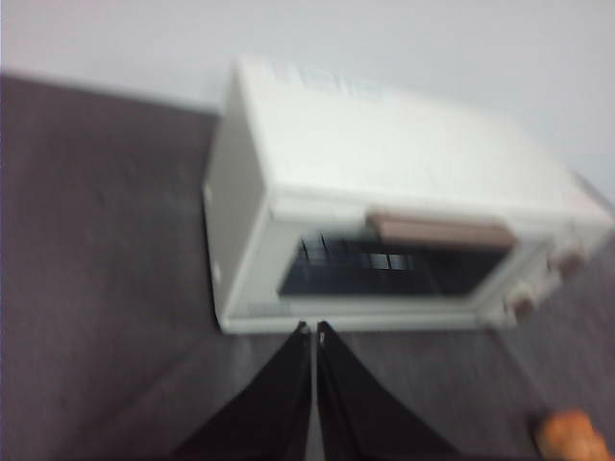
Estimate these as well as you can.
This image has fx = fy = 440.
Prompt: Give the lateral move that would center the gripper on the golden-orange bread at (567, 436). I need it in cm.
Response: The left/right displacement of the golden-orange bread at (567, 436) relative to the tool tip is 24.7 cm to the right.

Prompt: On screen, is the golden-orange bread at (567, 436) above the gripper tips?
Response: No.

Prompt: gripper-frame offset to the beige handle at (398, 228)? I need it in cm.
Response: In the end effector's own frame, reaching the beige handle at (398, 228) takes a move of 6.1 cm to the right, 3.8 cm down and 18.3 cm forward.

